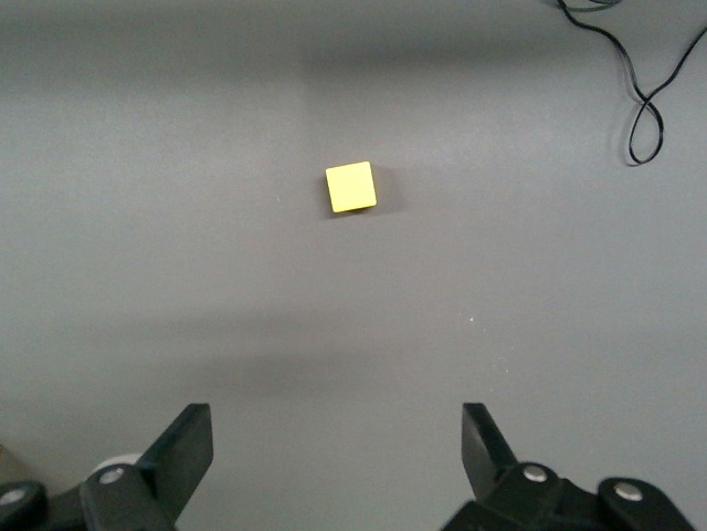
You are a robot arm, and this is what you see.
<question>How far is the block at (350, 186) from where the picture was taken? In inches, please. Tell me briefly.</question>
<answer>19.1 inches from the camera.</answer>
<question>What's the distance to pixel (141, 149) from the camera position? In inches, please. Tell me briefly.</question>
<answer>Pixel (141, 149) sits about 21.1 inches away.</answer>
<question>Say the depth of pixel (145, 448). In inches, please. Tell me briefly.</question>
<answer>The camera is 23.9 inches from pixel (145, 448).</answer>
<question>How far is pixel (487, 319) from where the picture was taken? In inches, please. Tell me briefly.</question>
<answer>21.8 inches.</answer>
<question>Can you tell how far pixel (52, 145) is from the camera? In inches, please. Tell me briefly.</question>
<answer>I'd say 21.2 inches.</answer>
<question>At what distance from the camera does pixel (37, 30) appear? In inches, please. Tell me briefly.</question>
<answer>The depth is 20.3 inches.</answer>
